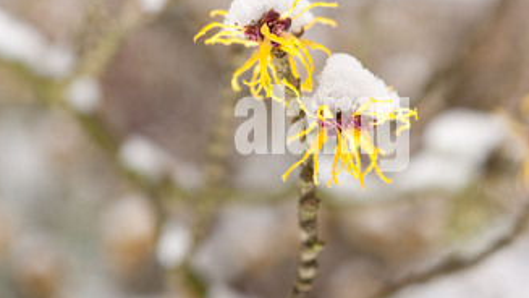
1. What's the distance to the witch hazel flower at [270, 31] from the camera position?
(A) 159 mm
(B) 246 mm
A
2. Which of the point at [280, 23] and the vertical stem at [306, 245] is at the front, depth-wise?
(A) the point at [280, 23]
(B) the vertical stem at [306, 245]
A
3. Is the red flower center at [272, 26] at less than 260 mm from the camera?
(A) Yes
(B) No
A
4. What is the depth value of the point at [269, 7]?
(A) 233 mm
(B) 160 mm
B
5. Roughly how far is the red flower center at [272, 26] from the vertical stem at [306, 245] in the actual scene?
(A) 33 mm
(B) 20 mm
(C) 53 mm
C
6. Tell me how far into the scene the snow cap on flower at [267, 0] sits, measured from the camera.
(A) 160 mm
(B) 25 mm
(C) 46 mm
(D) 86 mm
A
7. Length of the straight line joining the witch hazel flower at [270, 31] and the snow cap on flower at [267, 0]?
6 mm
8. what is distance of the point at [342, 72] to the camera
(A) 81 mm
(B) 676 mm
(C) 333 mm
(D) 164 mm
D
